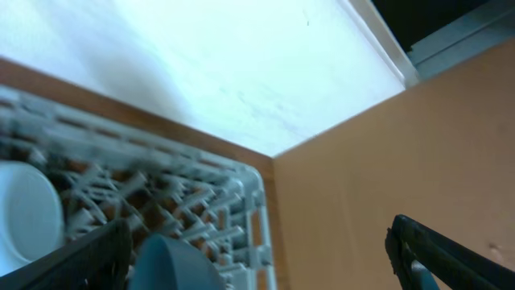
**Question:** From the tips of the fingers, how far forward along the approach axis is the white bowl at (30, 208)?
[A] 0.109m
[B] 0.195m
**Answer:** A

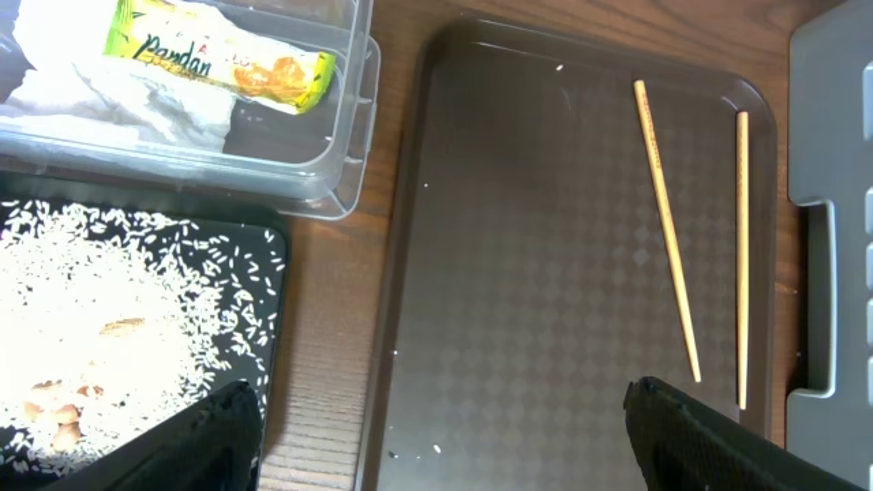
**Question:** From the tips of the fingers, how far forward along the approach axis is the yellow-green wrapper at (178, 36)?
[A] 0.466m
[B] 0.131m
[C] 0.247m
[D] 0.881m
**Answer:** C

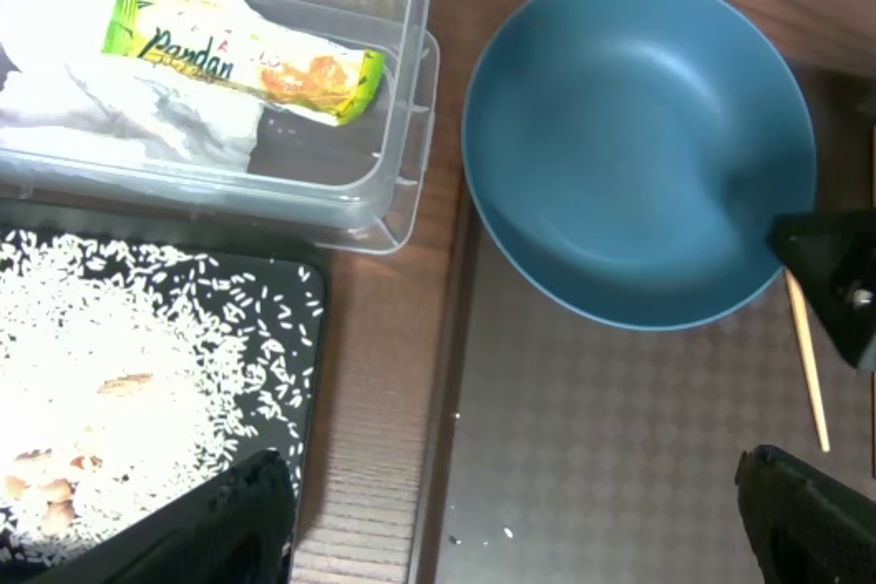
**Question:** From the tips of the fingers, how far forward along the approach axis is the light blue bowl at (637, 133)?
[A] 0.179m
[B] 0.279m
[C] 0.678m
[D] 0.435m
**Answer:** B

